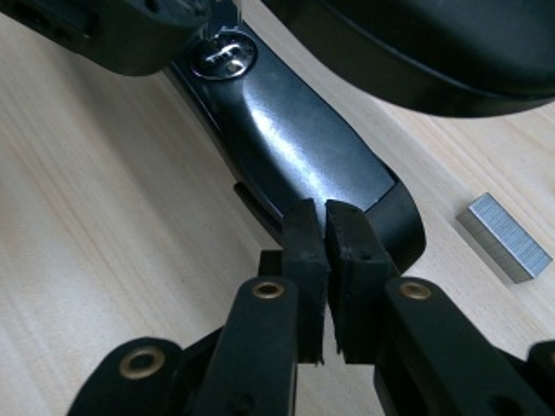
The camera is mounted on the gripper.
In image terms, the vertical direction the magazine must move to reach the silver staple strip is down.
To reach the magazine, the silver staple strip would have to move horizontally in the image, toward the left.
